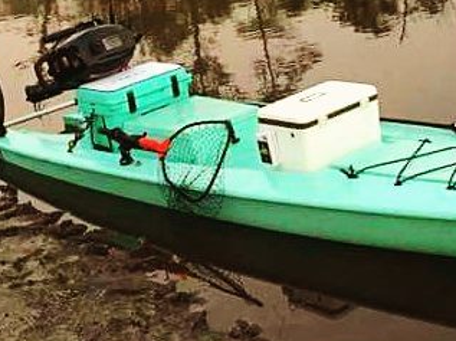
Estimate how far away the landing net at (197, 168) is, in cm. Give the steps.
Edge pixels: (227, 120), (188, 205)
Actual span: about 39.7 cm
Span in the image = sqrt((227 - 188)^2 + (205 - 120)^2) = 94 px
Focal length: about 940 px
Depth = focal length * actual span / span in the image = 940 * 39.7 / 94 = 397.0 cm
